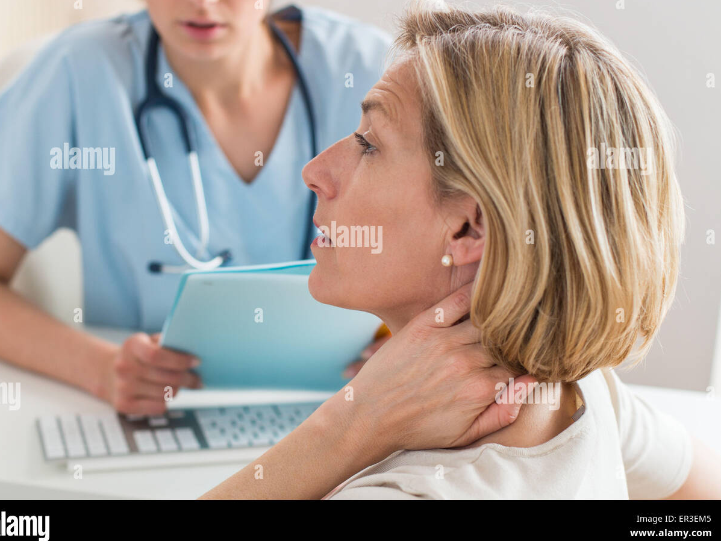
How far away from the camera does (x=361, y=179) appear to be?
29.6 inches

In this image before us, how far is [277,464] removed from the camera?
2.30 ft

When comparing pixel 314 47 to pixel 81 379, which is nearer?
pixel 81 379

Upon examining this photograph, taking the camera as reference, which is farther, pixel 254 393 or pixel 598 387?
pixel 254 393

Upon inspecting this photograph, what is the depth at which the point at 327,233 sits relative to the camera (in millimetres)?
786

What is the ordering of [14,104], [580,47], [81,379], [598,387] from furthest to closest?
1. [14,104]
2. [81,379]
3. [598,387]
4. [580,47]

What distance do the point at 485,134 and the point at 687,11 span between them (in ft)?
4.62

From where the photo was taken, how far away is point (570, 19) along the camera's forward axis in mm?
743

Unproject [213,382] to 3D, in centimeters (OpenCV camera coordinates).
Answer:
(-21, 16, 111)

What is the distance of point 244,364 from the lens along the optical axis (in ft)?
3.44

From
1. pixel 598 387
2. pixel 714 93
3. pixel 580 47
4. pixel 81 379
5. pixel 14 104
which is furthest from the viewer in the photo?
pixel 714 93

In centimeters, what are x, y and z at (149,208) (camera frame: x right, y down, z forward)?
(-38, -11, 137)

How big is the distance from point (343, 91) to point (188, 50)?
317mm

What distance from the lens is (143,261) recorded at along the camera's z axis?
141 cm

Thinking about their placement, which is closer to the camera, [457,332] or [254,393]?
[457,332]

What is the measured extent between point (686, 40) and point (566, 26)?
127 centimetres

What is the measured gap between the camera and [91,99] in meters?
1.36

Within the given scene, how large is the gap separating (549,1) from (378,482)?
1.53 m

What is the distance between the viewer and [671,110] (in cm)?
185

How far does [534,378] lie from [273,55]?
1.04m

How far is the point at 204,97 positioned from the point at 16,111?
34 centimetres

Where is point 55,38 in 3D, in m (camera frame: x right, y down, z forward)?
(-0.58, -0.44, 1.43)

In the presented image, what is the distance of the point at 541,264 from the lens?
0.65m
